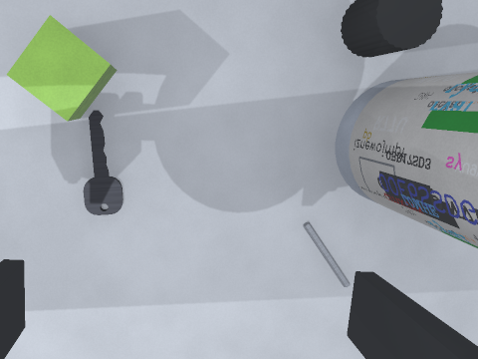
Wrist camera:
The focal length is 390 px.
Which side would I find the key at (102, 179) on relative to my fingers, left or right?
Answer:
left
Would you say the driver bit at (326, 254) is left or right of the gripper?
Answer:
right
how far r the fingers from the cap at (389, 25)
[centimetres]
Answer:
13.8cm
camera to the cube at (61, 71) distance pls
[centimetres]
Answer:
15.7cm
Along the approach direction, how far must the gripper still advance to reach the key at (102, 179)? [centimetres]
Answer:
8.3cm
